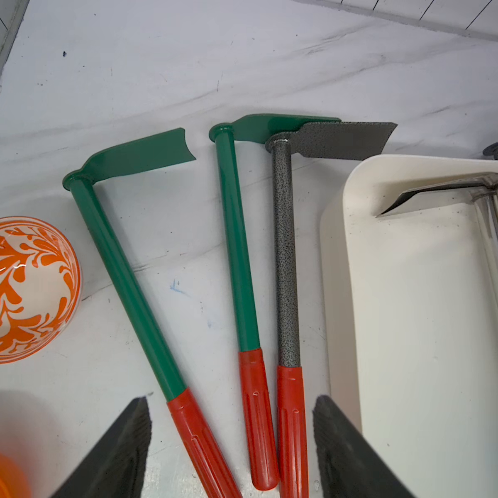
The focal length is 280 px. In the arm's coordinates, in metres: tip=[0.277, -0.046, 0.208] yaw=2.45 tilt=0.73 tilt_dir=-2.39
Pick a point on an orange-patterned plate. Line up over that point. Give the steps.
Orange-patterned plate: pixel (6, 293)
Where the gripper would land: (196, 355)
Offset right in the image: about -0.180 m
Offset up in the image: about 0.055 m
Image right, in the arm's axes = (cos(yaw), sin(yaw)) = (cos(2.45), sin(2.45)) = (-0.770, 0.638)
Image up, in the arm's axes = (-sin(yaw), cos(yaw)) = (-0.638, -0.770)
Move = offset right * image right + offset up * image up = -0.180 * (-0.770, 0.638) + 0.055 * (-0.638, -0.770) = (0.104, -0.157) m
New position = tip + move = (0.277, -0.046) + (0.104, -0.157) = (0.381, -0.203) m
Distance to move = sqrt(0.104^2 + (-0.157)^2) = 0.188 m
Lined up before moving (within 0.02 m)? 0.188 >= 0.02, so no
